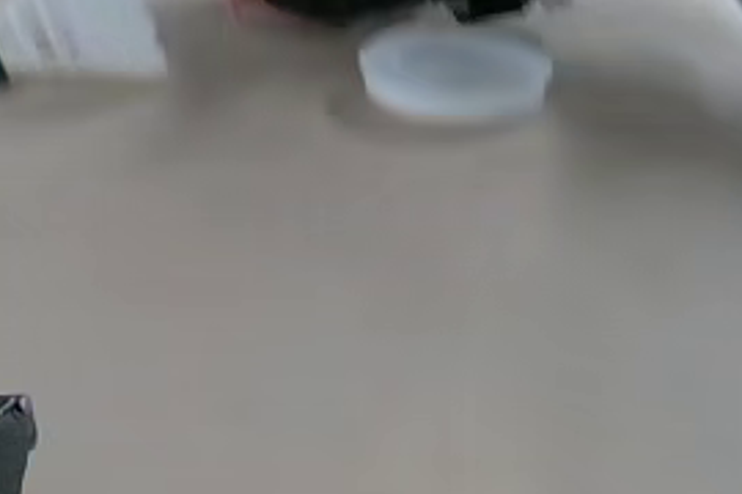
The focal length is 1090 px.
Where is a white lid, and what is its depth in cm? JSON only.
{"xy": [432, 75], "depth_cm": 39.5}
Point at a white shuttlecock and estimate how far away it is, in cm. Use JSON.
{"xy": [78, 20], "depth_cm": 38.5}
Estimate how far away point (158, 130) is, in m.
0.36
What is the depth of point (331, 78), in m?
0.41
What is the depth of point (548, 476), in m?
0.21
